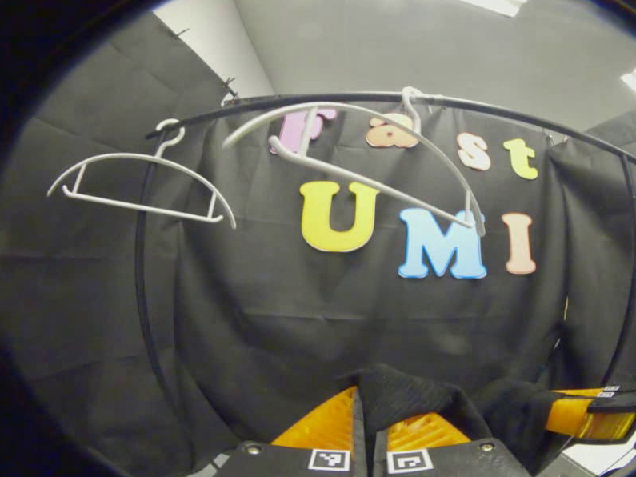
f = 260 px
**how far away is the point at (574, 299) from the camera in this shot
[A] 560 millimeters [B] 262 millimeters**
A

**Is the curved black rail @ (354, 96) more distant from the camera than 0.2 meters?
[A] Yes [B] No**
A

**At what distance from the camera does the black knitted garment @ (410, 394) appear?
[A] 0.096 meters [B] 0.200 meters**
A

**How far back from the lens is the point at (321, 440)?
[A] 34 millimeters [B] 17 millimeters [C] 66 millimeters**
C

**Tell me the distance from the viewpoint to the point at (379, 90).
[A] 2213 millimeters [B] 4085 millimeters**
A

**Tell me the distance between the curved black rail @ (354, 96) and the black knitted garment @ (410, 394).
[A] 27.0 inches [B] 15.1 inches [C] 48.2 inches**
B

